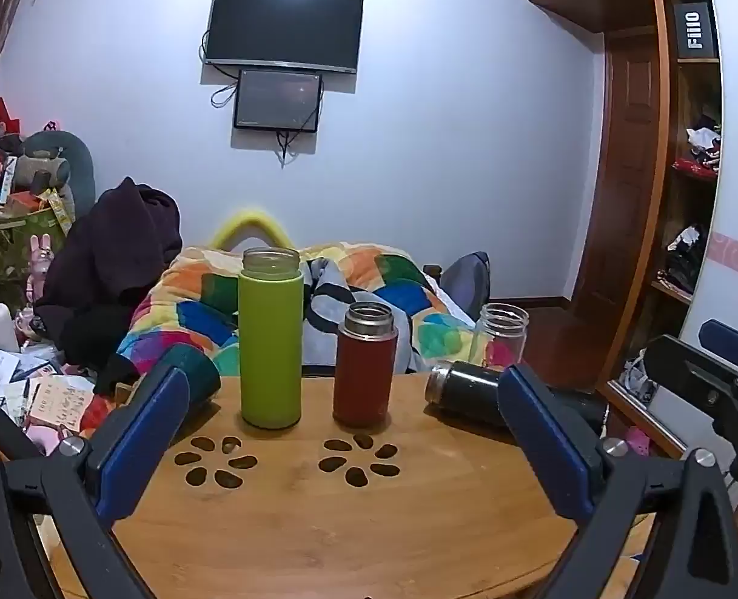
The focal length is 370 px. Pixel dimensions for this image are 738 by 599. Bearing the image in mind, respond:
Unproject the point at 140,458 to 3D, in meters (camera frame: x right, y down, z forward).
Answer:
(-0.055, 0.042, 0.074)

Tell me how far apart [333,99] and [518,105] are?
45.04 inches

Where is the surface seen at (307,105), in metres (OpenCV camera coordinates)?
(-0.288, -0.924, 1.590)

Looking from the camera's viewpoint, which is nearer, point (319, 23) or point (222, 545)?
point (222, 545)

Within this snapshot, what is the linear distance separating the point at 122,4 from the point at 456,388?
221.7 centimetres

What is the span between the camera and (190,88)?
1458 mm

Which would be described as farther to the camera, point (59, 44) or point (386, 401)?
point (59, 44)

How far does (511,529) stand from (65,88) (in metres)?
2.34

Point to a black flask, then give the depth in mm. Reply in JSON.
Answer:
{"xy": [471, 390], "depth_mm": 395}

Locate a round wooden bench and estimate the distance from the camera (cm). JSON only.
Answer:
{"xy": [344, 536], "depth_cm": 25.2}

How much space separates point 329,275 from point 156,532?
642 millimetres

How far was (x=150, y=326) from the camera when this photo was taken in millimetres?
685

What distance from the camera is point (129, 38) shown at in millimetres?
1238

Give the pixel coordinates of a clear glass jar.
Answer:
(502, 332)

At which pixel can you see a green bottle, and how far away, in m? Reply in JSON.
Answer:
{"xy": [271, 339], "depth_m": 0.341}

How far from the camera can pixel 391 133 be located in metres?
1.81

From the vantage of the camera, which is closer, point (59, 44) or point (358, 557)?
point (358, 557)

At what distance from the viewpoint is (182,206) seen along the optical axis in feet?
5.54

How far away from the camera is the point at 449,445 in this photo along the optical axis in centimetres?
37.3

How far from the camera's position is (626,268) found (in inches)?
77.92

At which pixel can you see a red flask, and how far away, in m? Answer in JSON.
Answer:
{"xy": [365, 365], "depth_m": 0.369}

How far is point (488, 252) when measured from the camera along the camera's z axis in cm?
226.2
